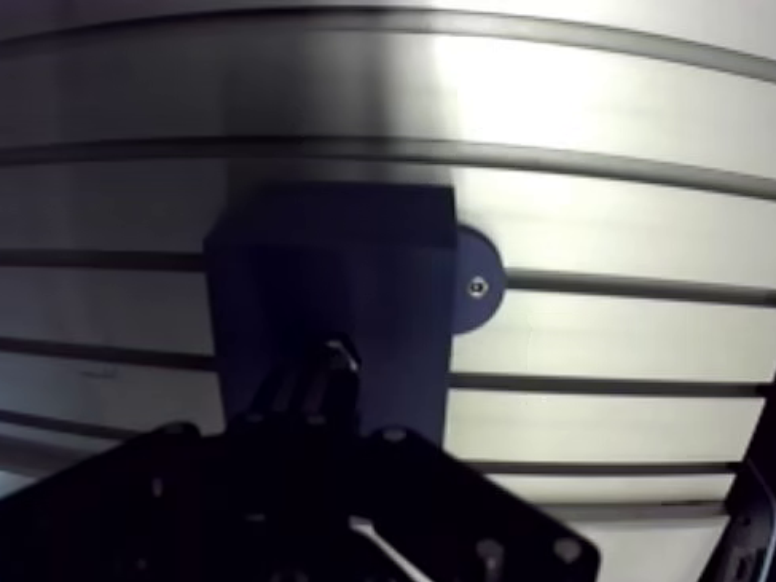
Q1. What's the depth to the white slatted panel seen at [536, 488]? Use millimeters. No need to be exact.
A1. 299 mm

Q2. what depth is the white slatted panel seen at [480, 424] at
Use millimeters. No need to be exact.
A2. 281 mm

